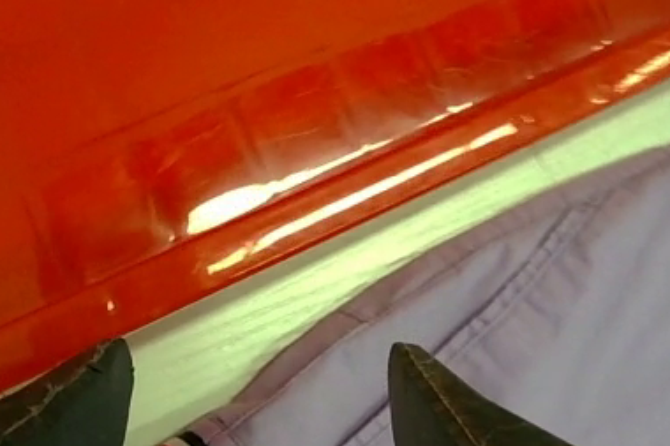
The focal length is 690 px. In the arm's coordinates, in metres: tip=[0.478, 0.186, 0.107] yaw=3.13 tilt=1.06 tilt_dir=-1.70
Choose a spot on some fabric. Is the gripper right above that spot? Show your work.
Fabric: at (656, 311)
Spot straight below the gripper: (216, 372)
Gap right in the picture ~ 0.169 m
Gap up in the picture ~ 0.024 m
Picture right, in the arm's axes = (cos(yaw), sin(yaw)) = (cos(3.13), sin(3.13)) = (-1.000, 0.012)
Picture up, in the arm's axes = (-sin(yaw), cos(yaw)) = (-0.012, -1.000)
Move = gap right * picture right + gap up * picture up = 0.169 * (-1.000, 0.012) + 0.024 * (-0.012, -1.000) = (-0.169, -0.022) m
Goal = tip + move = (0.478, 0.186) + (-0.169, -0.022) = (0.309, 0.164) m
Distance to move = sqrt((-0.169)**2 + (-0.022)**2) = 0.170 m
Lined up (within 0.02 m)? 0.170 >= 0.02, so no
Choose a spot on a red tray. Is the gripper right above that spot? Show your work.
Red tray: at (50, 94)
Spot straight below the gripper: (216, 372)
Gap right in the picture ~ -0.058 m
Gap up in the picture ~ 0.092 m
Picture right, in the arm's axes = (cos(yaw), sin(yaw)) = (cos(3.13), sin(3.13)) = (-1.000, 0.012)
Picture up, in the arm's axes = (-sin(yaw), cos(yaw)) = (-0.012, -1.000)
Move = gap right * picture right + gap up * picture up = -0.058 * (-1.000, 0.012) + 0.092 * (-0.012, -1.000) = (0.057, -0.093) m
Goal = tip + move = (0.478, 0.186) + (0.057, -0.093) = (0.535, 0.093) m
Distance to move = sqrt(0.057**2 + (-0.093)**2) = 0.109 m
Lined up (within 0.02 m)? 0.109 >= 0.02, so no
